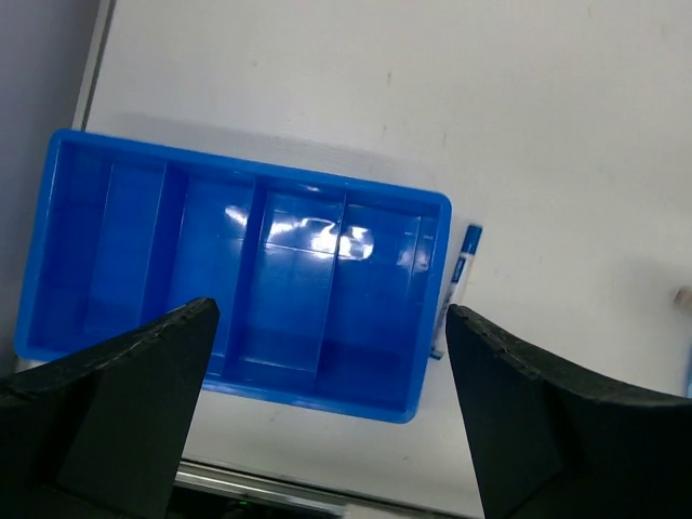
Question: Camera-to-blue tray at (x=320, y=265) range? (in centimetres)
Answer: 44 cm

Question: Estimate the actual length of the blue tray at (x=320, y=265). (in centimetres)
Answer: 35 cm

Question: What's the minimum gripper opening that fits around the blue tray at (x=320, y=265)? (in centimetres)
Answer: 19 cm

